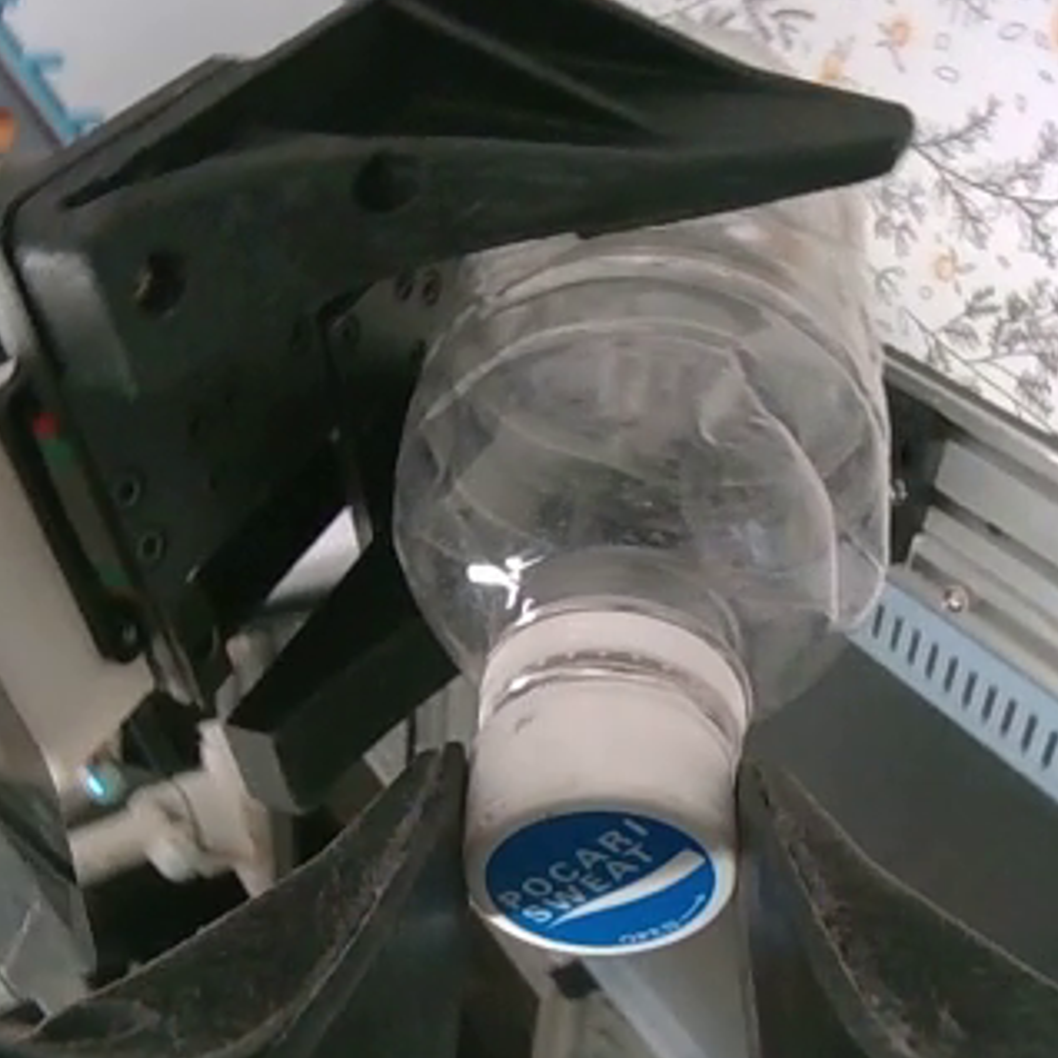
A scanner reads this picture one horizontal line at a time, beginning with the top line. Which of the small cap at <600, 820> or the bottle at <647, 427> does it reach first?
(A) the bottle
(B) the small cap
(A)
In a Cartesian frame with y pointing up over the image, would subtracting the y of the small cap at <600, 820> from the y of the bottle at <647, 427> give a positive or negative number?
(A) positive
(B) negative
(A)
